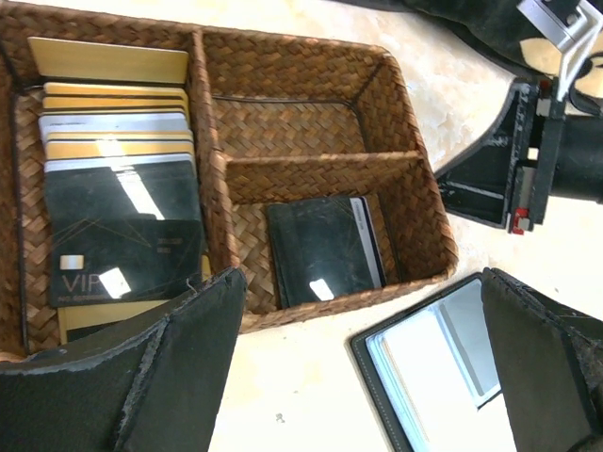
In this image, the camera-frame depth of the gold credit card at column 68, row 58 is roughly 9.9 in.
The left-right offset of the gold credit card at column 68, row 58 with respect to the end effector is 7.3 in to the left.
